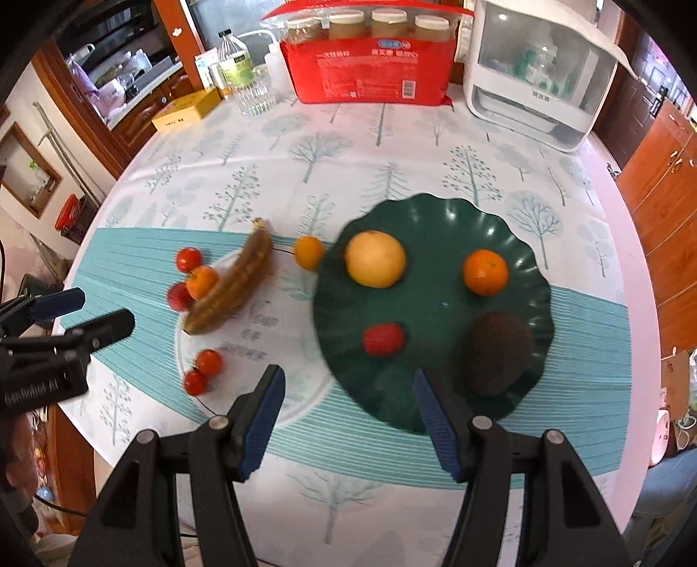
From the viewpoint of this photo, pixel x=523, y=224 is 281 millimetres away.
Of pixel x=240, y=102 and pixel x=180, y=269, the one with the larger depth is pixel x=240, y=102.
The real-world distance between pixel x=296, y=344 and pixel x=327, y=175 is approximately 225 millimetres.
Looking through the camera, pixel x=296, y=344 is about 255 millimetres away.
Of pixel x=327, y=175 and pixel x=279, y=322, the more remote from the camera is pixel x=327, y=175.
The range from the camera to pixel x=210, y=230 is 318 millimetres.
